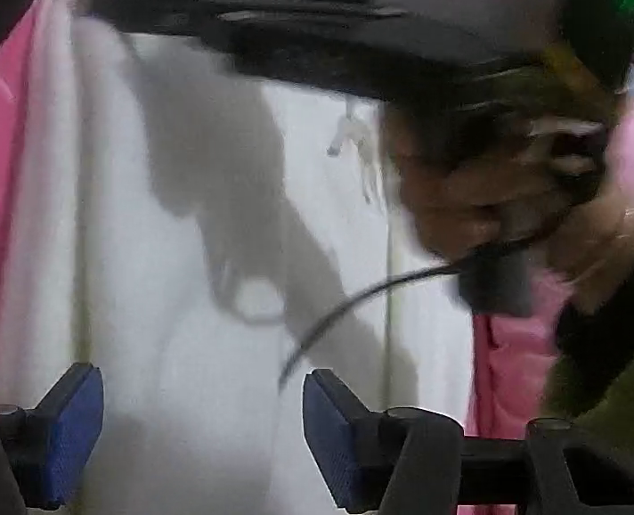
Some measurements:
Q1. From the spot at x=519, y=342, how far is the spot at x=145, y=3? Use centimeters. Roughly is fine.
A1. 50 centimeters.

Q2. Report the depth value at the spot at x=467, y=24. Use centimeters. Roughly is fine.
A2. 20 centimeters.

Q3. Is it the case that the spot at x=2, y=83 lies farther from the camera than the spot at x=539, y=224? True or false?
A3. False.

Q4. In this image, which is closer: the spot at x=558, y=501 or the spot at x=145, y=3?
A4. The spot at x=558, y=501.

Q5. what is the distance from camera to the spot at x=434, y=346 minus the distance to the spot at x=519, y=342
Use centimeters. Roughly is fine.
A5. -17 centimeters.

